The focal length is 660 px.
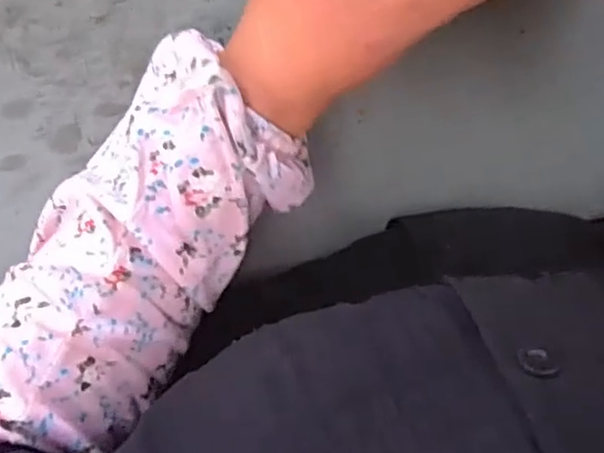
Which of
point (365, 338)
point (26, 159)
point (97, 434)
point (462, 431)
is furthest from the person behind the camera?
point (26, 159)

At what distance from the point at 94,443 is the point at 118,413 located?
15mm

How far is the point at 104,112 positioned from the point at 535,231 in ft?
0.705

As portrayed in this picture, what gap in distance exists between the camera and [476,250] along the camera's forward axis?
31.9 centimetres

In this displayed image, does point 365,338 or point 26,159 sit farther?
point 26,159

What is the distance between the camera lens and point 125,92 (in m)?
0.322

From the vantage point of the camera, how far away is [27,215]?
0.328 metres

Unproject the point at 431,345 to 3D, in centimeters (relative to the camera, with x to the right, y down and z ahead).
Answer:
(4.2, 3.8, 23.6)

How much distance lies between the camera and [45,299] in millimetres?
265

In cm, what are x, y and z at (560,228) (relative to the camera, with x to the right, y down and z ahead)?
(11.8, -0.1, 32.9)

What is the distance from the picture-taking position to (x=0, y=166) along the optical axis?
0.326 meters

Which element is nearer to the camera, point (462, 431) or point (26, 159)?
point (462, 431)

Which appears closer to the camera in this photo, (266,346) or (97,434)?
(266,346)

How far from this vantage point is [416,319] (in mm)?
245

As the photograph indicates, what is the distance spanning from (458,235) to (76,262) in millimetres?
173

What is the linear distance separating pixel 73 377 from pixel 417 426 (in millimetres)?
135

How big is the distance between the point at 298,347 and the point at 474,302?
64mm

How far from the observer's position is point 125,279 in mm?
261

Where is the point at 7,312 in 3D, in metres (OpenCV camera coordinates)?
(-0.123, 0.036, 0.269)

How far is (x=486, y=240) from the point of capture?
12.65 inches

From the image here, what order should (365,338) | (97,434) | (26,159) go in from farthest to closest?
(26,159)
(97,434)
(365,338)

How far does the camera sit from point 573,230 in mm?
329
